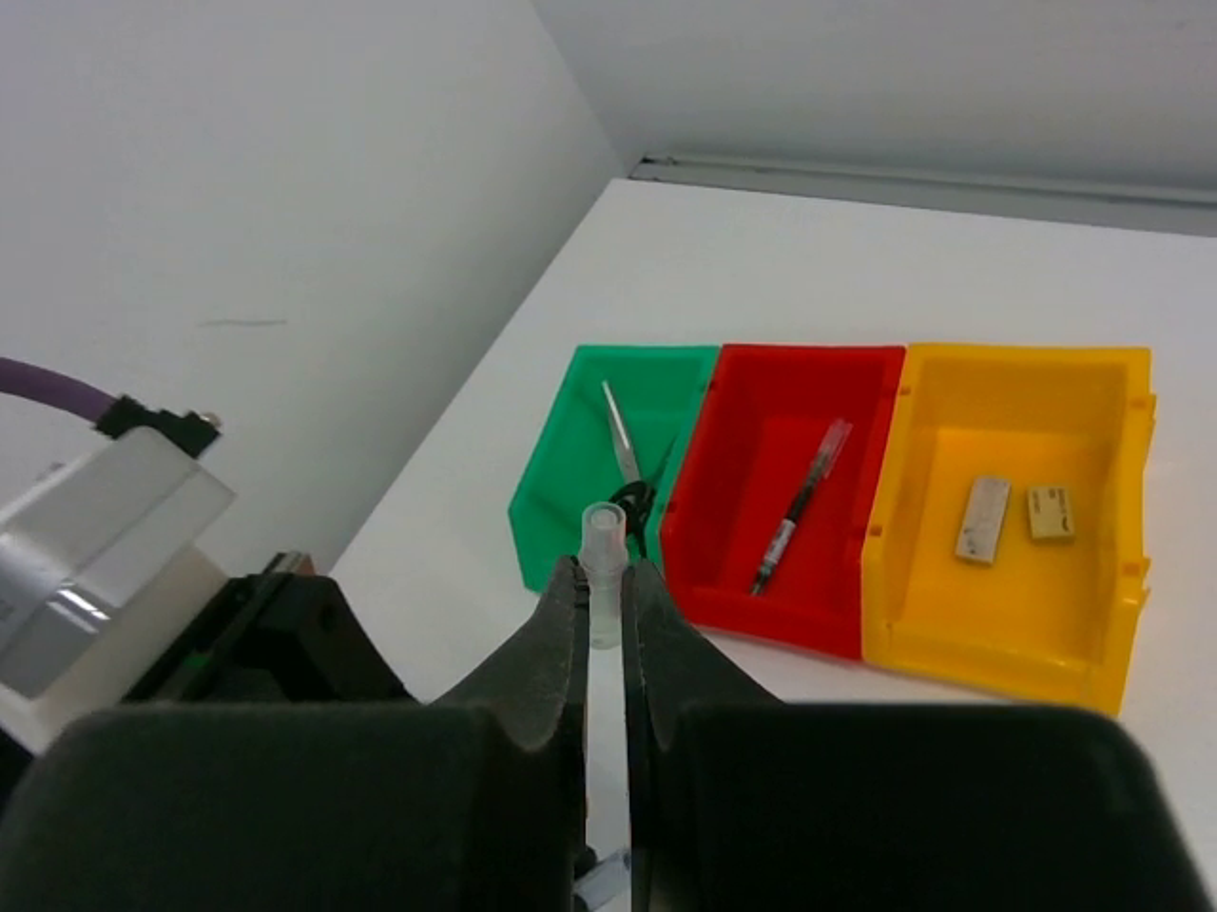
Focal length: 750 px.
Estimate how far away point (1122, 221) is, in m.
0.522
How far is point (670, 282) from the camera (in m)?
0.684
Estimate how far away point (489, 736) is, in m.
0.040
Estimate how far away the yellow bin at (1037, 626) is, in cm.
40.4
